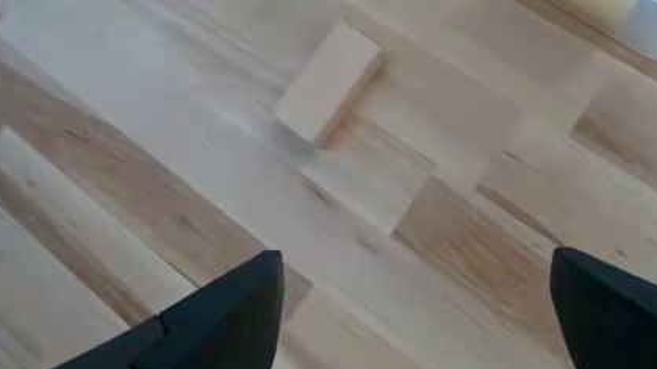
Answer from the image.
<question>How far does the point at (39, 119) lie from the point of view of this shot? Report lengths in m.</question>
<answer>0.339 m.</answer>
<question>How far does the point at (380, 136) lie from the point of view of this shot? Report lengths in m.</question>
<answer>0.267 m.</answer>
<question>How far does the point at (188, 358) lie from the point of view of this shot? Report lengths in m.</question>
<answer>0.066 m.</answer>
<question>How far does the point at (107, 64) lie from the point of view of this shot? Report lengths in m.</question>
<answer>0.326 m.</answer>
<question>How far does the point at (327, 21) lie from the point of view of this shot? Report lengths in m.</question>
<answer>0.282 m.</answer>
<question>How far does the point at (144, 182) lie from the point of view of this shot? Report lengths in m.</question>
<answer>0.311 m.</answer>
